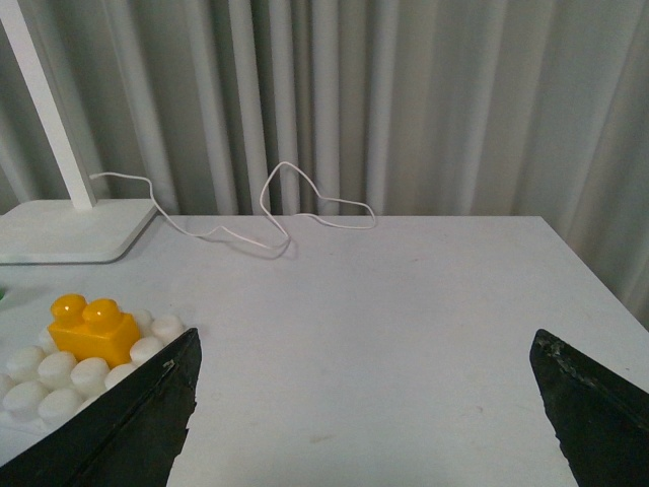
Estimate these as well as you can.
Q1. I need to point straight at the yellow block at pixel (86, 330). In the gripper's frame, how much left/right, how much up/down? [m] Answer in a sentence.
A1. The in-plane displacement from the gripper axis to the yellow block at pixel (86, 330) amounts to 0.196 m to the left and 0.144 m down.

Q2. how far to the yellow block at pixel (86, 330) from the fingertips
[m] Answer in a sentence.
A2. The straight-line distance between the gripper tips and the yellow block at pixel (86, 330) is 0.293 m.

